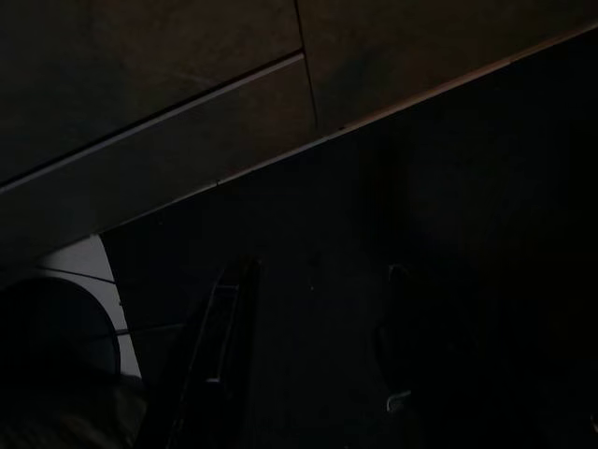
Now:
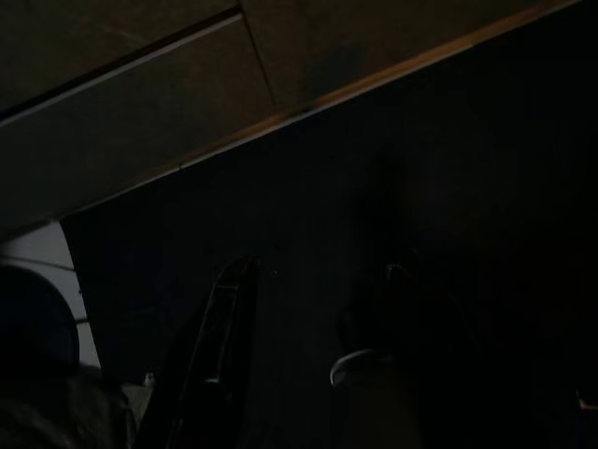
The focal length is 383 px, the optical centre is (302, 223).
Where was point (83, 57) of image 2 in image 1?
[155, 99]
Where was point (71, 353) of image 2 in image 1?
[113, 364]
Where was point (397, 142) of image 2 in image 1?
[432, 160]
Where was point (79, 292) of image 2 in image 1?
[120, 304]
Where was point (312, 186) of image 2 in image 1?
[348, 203]
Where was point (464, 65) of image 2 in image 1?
[499, 84]
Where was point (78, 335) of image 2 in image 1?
[119, 346]
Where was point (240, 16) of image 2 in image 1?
[302, 56]
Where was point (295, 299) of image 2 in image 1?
[331, 314]
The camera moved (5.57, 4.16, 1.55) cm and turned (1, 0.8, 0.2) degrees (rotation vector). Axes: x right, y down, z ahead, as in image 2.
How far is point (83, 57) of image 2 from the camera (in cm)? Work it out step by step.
Match in image 1: (155, 99)
Lens distortion: small
With the camera's turn undone = (155, 99) rotated by (-1, -0.8, -0.2) degrees = (149, 106)
Parallax in x = 149 − 83 = 66 px
Pixels from centre = 149 − 302 = -153 px
Depth = (focal length × move right − pixels from centre × move ahead) / parallax = (383 × 5.57 − (-153) × 1.55) / 66 = (2133.31 − (-237.15)) / 66 = 2370.46 / 66 = 35.9 cm
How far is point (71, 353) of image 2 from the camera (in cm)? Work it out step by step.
Match in image 1: (113, 364)
Lens distortion: small
With the camera's turn undone = (113, 364) rotated by (-1, -0.8, -0.2) degrees = (106, 373)
Parallax in x = 106 − 71 = 35 px
Pixels from centre = 106 − 302 = -196 px
Depth = (focal length × move right − pixels from centre × move ahead) / parallax = (383 × 5.57 − (-196) × 1.55) / 35 = (2133.31 − (-303.8)) / 35 = 2437.11 / 35 = 69.6 cm
